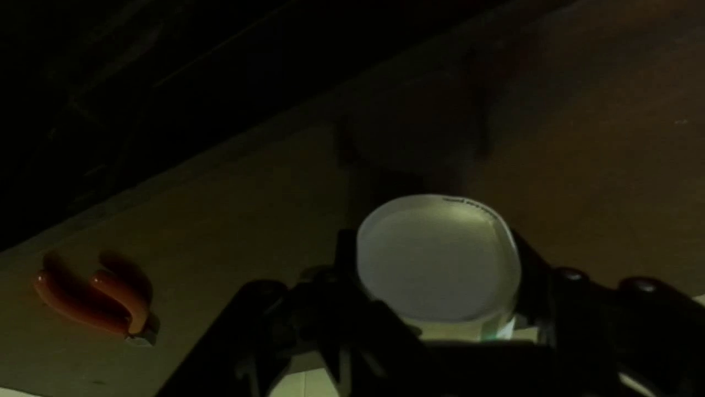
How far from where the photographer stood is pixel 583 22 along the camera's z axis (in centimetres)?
11.2

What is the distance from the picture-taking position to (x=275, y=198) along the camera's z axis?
0.572 feet

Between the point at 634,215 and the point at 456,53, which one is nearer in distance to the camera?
the point at 456,53

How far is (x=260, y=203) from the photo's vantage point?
176 mm

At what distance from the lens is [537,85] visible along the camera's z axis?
0.426ft

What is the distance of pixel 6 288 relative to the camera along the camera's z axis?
23.2cm

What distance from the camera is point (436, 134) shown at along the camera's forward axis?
147mm

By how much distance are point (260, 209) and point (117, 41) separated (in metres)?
0.315

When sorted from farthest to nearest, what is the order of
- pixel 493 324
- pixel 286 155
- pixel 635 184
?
pixel 635 184, pixel 286 155, pixel 493 324

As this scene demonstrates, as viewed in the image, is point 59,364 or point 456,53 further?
point 59,364

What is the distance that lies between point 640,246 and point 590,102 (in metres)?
0.125

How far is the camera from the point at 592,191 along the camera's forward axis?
0.585ft

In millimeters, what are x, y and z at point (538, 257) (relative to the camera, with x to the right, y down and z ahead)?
(63, 19, 139)

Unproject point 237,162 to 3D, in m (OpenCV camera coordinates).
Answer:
(-0.045, -0.015, 0.154)

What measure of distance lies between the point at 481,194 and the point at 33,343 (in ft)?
1.128

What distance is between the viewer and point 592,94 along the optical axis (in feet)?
0.439

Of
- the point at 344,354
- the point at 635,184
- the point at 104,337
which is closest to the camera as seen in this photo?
the point at 344,354

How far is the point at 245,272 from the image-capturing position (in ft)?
0.741

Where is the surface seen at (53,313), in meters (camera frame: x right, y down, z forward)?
(-0.196, 0.073, 0.264)

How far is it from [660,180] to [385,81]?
0.436 feet

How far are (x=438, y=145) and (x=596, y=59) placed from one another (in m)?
0.056

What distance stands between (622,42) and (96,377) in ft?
1.551

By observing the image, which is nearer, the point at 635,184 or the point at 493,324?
the point at 493,324
